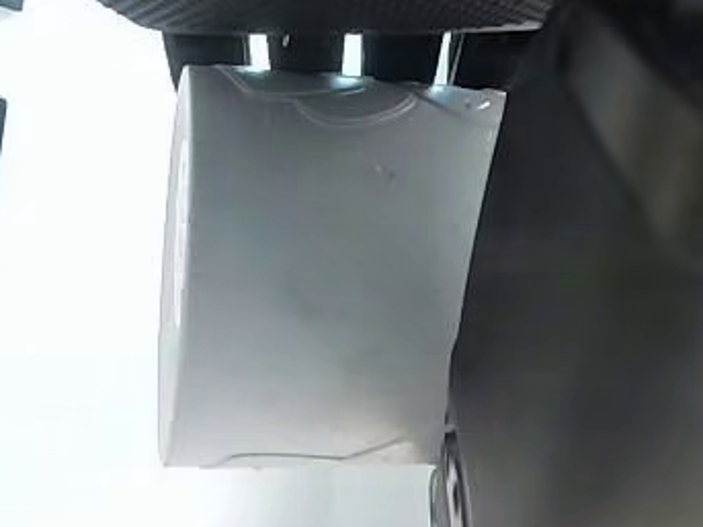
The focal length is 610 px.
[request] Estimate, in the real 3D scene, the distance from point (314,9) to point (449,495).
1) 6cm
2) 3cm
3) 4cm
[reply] 1) 6cm
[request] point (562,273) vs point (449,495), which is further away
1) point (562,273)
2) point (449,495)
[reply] 2) point (449,495)
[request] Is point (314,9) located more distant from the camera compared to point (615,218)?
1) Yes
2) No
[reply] 1) Yes
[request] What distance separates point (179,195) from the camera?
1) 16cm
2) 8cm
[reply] 2) 8cm
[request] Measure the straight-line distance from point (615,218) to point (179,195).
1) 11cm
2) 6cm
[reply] 2) 6cm
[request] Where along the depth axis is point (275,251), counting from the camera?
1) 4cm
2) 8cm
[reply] 2) 8cm
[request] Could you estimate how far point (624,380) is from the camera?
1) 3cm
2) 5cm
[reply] 2) 5cm
